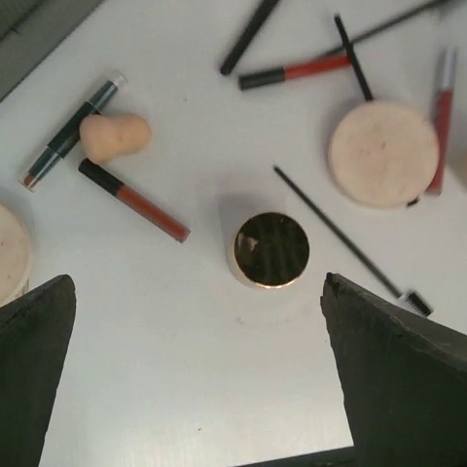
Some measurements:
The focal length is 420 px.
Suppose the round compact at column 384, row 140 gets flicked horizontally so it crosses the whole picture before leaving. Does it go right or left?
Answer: Left.
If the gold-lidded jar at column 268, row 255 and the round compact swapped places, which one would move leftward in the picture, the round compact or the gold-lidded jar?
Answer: The round compact.
